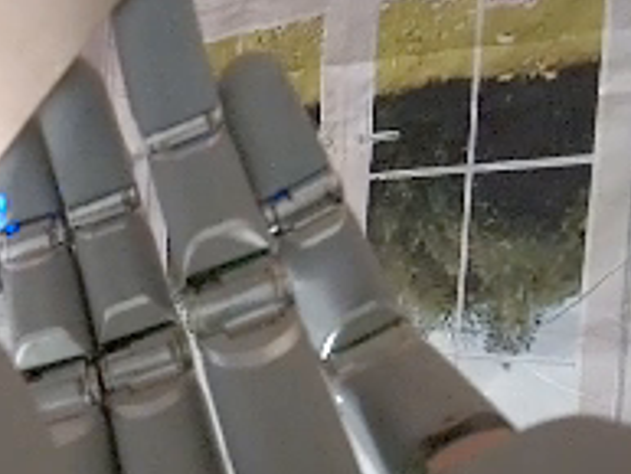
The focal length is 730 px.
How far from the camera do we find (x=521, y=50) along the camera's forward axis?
0.630 metres

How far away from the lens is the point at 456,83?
0.644 metres

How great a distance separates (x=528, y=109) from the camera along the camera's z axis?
0.626 m

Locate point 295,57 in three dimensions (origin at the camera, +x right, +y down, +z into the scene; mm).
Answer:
(-25, -140, 694)

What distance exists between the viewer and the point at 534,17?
62.9 centimetres

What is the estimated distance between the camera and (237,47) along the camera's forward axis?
0.717 m

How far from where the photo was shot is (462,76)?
0.643 m

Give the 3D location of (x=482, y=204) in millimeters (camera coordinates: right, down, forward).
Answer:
(112, -17, 631)

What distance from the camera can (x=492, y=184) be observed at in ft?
2.069

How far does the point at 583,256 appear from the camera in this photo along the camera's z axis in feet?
1.981

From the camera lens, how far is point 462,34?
0.645m
